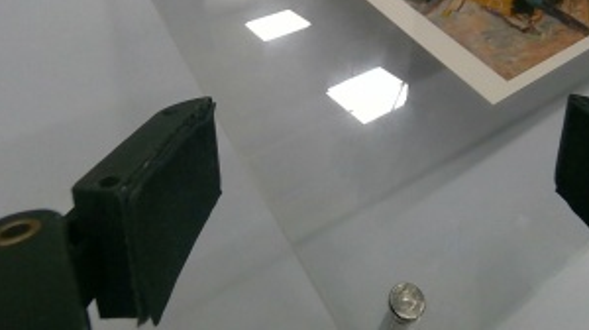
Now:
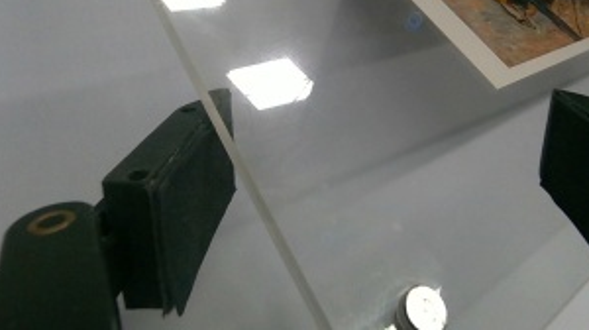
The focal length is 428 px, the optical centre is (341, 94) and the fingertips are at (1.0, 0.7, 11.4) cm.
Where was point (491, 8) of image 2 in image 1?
[493, 25]
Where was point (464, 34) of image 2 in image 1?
[462, 58]
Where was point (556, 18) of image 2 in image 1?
[566, 17]
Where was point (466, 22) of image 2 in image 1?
[465, 46]
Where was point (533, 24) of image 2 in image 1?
[537, 30]
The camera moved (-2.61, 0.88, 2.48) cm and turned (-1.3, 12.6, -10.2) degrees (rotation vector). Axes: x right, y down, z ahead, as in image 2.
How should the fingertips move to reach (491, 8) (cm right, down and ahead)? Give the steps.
Match in image 1: (493, 25)
Lens distortion: small
With the camera's turn undone = (493, 25) rotated by (1.3, -12.6, 10.2) degrees = (404, 38)
Disparity in x = 404 − 491 = -87 px
Pixels from centre = 404 − 341 = 63 px
Depth = (focal length × move right − pixels from centre × move ahead) ÷ disparity = (428 × (-2.61) − 63 × 2.48) ÷ (-87) = (-1117.08 − 156.24) ÷ (-87) = -1273.32 ÷ (-87) = 14.6 cm
Right of the camera = (x − centre x) × depth ÷ focal length = (491 − 341) × 14.6 ÷ 428 = 5.1 cm
Down from the camera = (y − centre y) × depth ÷ focal length = (8 − 94) × 14.6 ÷ 428 = -2.9 cm
Offset = (right, down, depth) − fingertips = (5.1, -2.9, 14.6) − (1.0, 0.7, 11.4) = (4.1, -3.6, 3.2) cm
Between the fingers? no
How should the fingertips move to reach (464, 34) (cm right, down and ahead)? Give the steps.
Match in image 1: (462, 58)
Lens distortion: small
With the camera's turn undone = (462, 58) rotated by (1.3, -12.6, 10.2) degrees = (370, 63)
Disparity in x = 370 − 464 = -94 px
Pixels from centre = 370 − 341 = 29 px
Depth = (focal length × move right − pixels from centre × move ahead) ÷ disparity = (428 × (-2.61) − 29 × 2.48) ÷ (-94) = (-1117.08 − 71.92) ÷ (-94) = -1189 ÷ (-94) = 12.6 cm
Right of the camera = (x − centre x) × depth ÷ focal length = (464 − 341) × 12.6 ÷ 428 = 3.6 cm
Down from the camera = (y − centre y) × depth ÷ focal length = (34 − 94) × 12.6 ÷ 428 = -1.8 cm
Offset = (right, down, depth) − fingertips = (3.6, -1.8, 12.6) − (1.0, 0.7, 11.4) = (2.6, -2.5, 1.2) cm
Between the fingers? no
